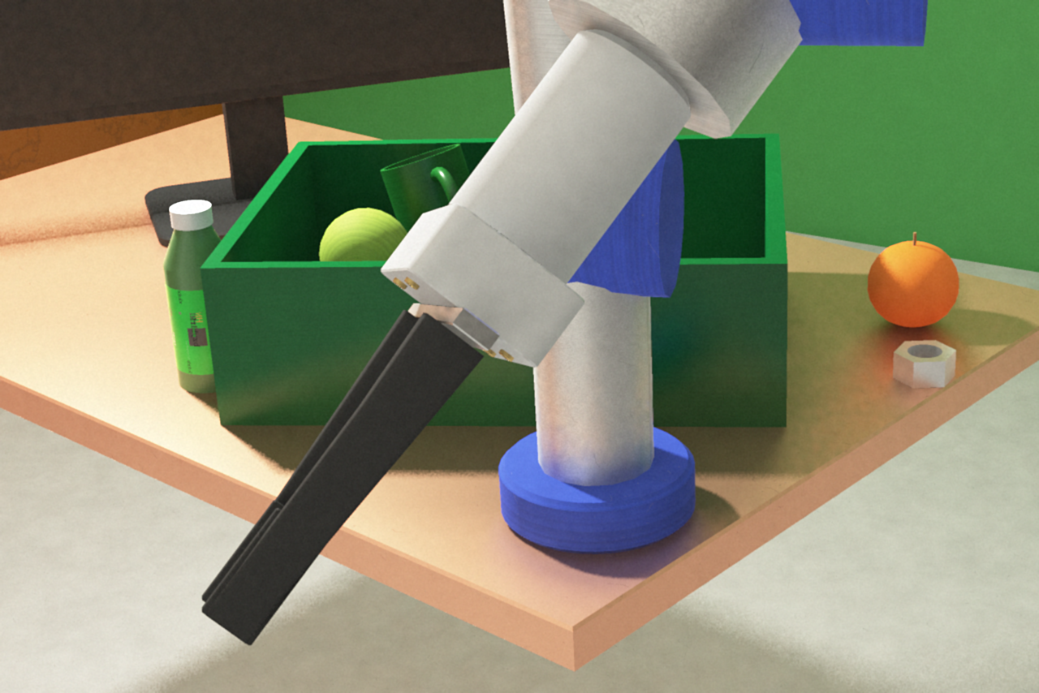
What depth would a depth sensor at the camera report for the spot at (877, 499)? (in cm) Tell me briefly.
283cm, roughly.

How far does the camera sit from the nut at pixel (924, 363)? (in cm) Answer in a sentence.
Its depth is about 127cm.

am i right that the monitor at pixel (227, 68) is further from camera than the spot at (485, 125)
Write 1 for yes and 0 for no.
0

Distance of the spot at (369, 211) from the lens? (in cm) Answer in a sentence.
It's about 134cm away.

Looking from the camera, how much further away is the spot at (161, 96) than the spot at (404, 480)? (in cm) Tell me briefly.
About 47cm further away.

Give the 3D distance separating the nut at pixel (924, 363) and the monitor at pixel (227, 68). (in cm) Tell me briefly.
approx 74cm

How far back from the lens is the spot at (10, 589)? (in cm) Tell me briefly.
Maybe 271cm.

